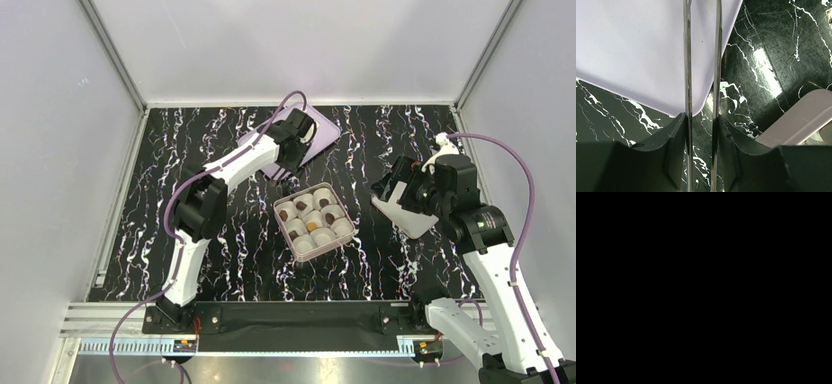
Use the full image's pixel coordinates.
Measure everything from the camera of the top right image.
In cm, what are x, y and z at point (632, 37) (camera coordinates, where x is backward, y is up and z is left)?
(-19.8, 7.7, 9.2)

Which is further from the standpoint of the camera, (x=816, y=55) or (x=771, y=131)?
(x=771, y=131)

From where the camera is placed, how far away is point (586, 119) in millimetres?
264

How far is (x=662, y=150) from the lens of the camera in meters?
0.07

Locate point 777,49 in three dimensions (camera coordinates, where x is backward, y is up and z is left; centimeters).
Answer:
(-17.6, 5.5, -8.3)

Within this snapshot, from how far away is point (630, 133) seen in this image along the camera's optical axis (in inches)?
10.14

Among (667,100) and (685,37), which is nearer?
(685,37)

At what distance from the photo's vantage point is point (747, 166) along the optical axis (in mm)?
54

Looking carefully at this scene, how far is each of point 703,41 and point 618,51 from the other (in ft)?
0.38

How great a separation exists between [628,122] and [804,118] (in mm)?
245

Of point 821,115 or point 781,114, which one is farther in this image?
point 781,114

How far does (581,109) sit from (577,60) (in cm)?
8.4

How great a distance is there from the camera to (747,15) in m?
0.17

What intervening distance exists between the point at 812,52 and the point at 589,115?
337mm

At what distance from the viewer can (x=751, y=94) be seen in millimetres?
199

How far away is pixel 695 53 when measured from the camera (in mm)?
190

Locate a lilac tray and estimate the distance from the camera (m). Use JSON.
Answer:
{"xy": [636, 48], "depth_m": 0.202}

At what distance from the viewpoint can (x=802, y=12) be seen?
160 mm
